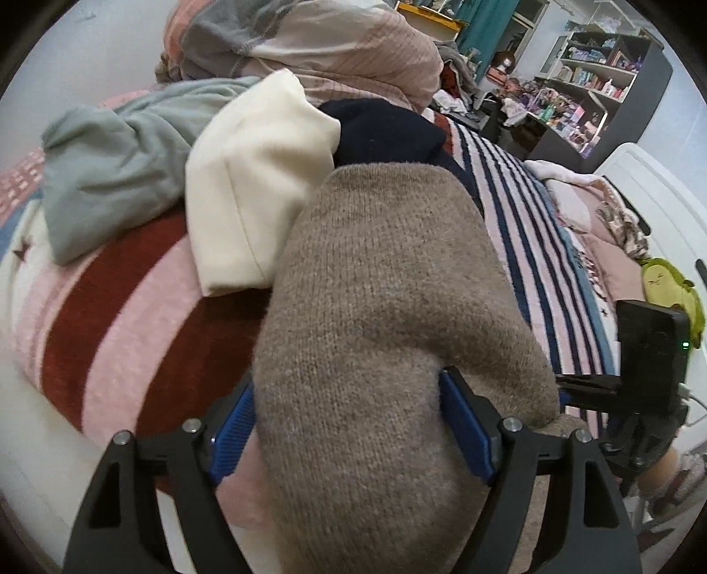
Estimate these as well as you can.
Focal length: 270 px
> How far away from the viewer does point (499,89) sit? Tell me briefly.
Roughly 1895 millimetres from the viewpoint.
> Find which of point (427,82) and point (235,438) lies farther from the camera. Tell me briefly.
Farther: point (427,82)
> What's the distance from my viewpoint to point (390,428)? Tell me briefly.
85 millimetres.
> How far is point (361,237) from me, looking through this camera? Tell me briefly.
125 millimetres from the camera.
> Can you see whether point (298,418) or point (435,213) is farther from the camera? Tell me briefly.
I think point (435,213).
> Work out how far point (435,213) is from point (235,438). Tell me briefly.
Estimated: 137 millimetres.
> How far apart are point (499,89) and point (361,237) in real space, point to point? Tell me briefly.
Straight line: 3192 millimetres.
